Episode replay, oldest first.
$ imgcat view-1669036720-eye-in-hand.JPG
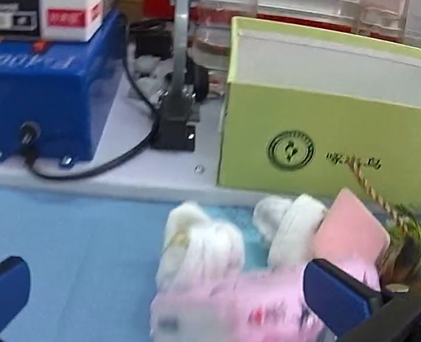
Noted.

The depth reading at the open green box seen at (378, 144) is 30.1 cm.
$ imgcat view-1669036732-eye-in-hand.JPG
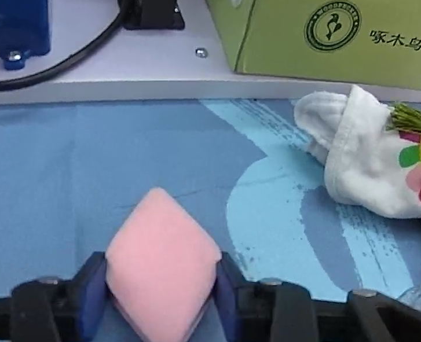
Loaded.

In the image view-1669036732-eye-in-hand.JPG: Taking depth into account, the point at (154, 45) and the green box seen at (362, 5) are 12.1 cm apart.
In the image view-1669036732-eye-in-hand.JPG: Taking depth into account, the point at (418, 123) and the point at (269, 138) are 8.2 cm apart.
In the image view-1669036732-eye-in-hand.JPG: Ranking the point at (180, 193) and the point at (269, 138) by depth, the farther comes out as the point at (269, 138).
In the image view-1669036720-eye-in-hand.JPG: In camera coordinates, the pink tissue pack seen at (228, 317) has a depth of 15.2 cm.
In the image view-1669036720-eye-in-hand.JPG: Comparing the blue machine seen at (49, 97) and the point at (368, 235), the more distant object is the blue machine seen at (49, 97).
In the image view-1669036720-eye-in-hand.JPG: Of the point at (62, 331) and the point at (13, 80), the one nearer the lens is the point at (62, 331).
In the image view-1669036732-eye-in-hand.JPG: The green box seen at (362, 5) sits 21.5 cm from the camera.
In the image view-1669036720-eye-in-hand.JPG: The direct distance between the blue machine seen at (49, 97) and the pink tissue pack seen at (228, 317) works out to 22.3 cm.
